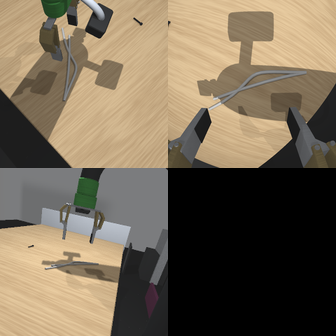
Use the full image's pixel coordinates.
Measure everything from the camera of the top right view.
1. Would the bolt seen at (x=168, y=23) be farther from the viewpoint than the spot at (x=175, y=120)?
no
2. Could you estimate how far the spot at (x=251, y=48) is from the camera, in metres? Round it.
0.18 metres
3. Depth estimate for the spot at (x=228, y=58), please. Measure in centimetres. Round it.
19 centimetres
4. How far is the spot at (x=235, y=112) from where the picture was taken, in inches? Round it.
9 inches
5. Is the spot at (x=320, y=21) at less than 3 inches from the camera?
no
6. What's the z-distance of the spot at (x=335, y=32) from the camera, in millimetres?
158 millimetres
